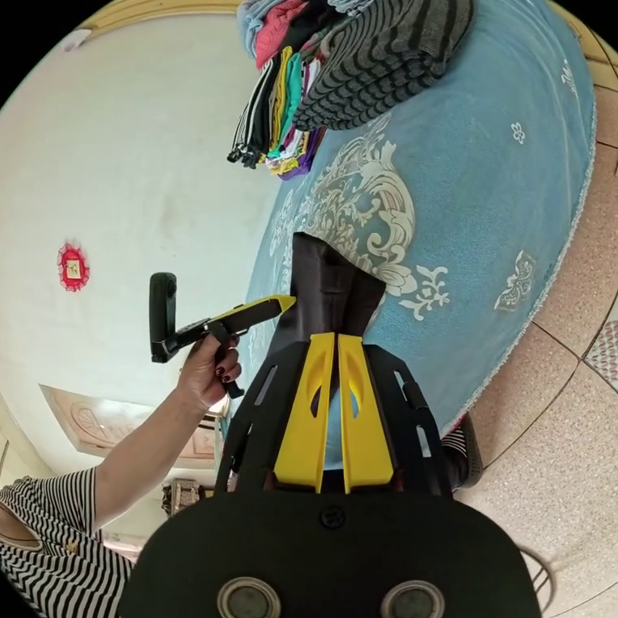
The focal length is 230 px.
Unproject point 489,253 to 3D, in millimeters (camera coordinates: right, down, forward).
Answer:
(200, -70, 201)

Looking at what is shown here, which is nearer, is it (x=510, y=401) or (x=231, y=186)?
(x=510, y=401)

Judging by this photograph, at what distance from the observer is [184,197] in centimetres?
88.9

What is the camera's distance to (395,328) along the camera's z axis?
0.806ft

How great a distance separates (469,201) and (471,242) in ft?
0.144

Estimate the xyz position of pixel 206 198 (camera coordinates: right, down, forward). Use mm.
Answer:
(-468, -508, 929)

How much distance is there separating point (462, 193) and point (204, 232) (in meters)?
1.068

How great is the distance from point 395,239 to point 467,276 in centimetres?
9.2

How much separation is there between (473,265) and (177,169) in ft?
3.693

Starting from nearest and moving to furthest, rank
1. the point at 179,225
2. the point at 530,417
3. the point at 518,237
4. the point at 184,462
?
the point at 518,237 → the point at 530,417 → the point at 179,225 → the point at 184,462

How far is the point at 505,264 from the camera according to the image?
210 millimetres

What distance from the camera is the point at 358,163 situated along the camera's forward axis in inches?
11.76

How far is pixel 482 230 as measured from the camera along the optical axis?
0.190 metres

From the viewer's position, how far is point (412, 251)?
0.710 ft

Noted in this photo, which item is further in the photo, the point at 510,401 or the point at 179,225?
the point at 179,225

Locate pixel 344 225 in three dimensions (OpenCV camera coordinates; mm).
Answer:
(47, -118, 305)

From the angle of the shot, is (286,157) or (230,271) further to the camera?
(230,271)

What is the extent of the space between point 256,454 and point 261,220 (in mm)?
1139

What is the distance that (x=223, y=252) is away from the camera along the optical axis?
1.077m

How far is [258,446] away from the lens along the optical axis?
0.062 metres

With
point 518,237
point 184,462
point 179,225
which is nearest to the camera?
point 518,237

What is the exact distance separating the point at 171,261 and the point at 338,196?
3.170 feet

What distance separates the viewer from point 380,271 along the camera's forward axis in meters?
0.236
